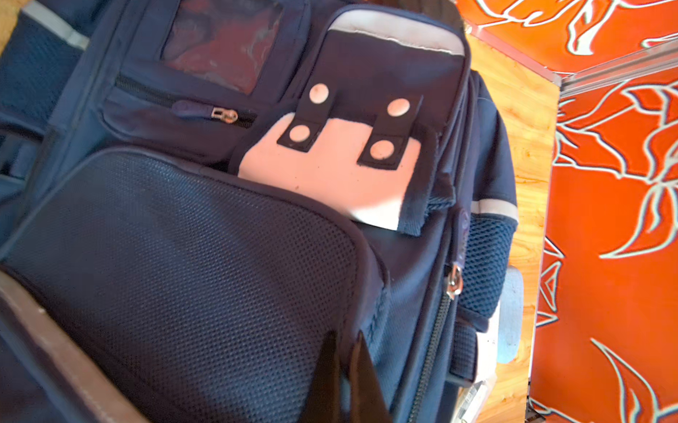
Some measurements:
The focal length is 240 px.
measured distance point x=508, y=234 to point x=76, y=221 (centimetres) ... 29.7
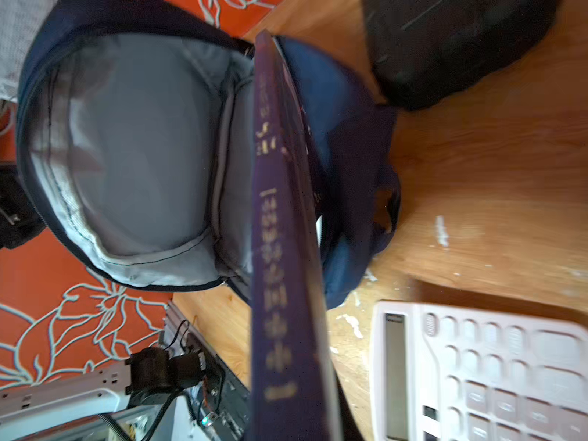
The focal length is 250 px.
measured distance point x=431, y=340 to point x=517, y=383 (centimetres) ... 5.7
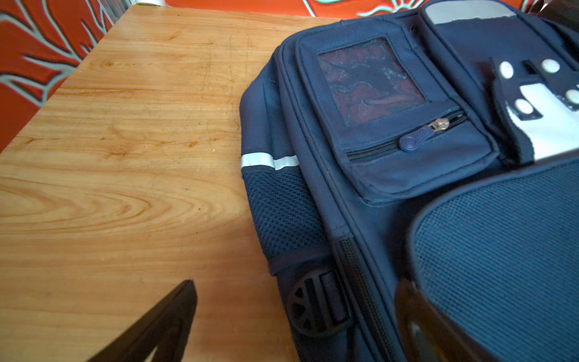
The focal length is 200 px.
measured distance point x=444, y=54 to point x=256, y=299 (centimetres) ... 25.7
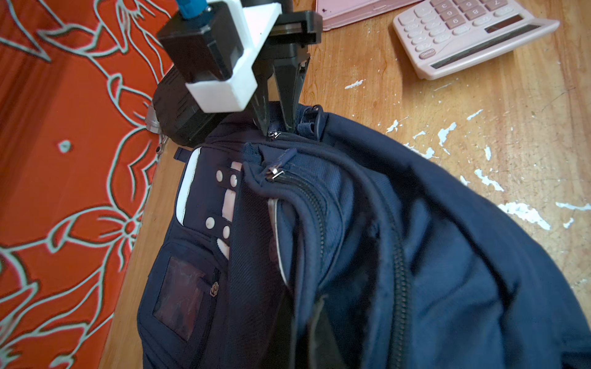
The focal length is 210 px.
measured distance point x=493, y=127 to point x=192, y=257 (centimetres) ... 40.9
